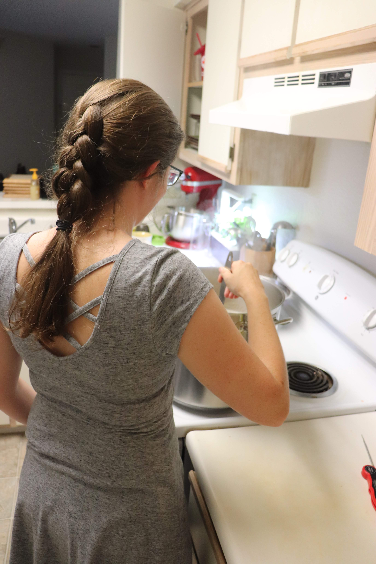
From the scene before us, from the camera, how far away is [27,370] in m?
2.06

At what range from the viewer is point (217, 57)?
1712mm

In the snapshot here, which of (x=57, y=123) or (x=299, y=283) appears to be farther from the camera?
(x=57, y=123)

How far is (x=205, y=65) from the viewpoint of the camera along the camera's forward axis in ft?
6.11

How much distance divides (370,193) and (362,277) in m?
0.46

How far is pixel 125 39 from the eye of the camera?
2.03 meters

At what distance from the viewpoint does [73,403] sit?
71 cm

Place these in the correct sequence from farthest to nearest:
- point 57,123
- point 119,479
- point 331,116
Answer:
1. point 57,123
2. point 331,116
3. point 119,479

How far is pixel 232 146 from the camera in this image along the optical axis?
1.60 m

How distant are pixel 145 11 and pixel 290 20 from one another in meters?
1.17

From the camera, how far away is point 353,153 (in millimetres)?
1375

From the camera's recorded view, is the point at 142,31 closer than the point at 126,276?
No

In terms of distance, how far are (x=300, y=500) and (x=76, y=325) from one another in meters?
0.52

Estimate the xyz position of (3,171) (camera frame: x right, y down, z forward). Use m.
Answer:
(-1.23, -0.74, 2.91)

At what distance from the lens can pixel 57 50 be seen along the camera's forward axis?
2736mm

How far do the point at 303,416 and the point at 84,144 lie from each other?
30.6 inches

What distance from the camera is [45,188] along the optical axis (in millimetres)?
812

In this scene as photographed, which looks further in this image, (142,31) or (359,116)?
(142,31)

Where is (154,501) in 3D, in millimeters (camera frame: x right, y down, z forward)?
(-58, 379, 752)

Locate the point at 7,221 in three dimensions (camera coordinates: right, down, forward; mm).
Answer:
(-1037, -351, 2510)

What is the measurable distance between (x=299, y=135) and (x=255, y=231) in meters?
0.62

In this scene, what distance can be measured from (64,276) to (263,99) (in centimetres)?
96

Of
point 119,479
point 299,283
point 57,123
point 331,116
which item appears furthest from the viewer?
point 57,123
